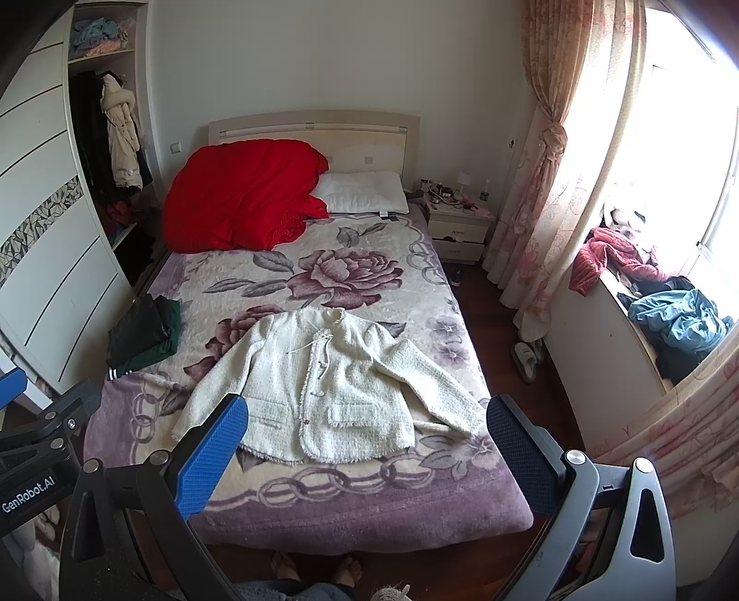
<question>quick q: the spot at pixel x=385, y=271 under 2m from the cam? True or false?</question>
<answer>true</answer>
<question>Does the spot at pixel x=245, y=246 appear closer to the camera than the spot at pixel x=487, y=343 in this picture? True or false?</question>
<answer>true</answer>
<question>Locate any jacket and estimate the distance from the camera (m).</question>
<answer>x=333, y=389, 0.76m</answer>
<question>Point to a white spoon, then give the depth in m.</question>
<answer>There isn't a white spoon in this view.</answer>
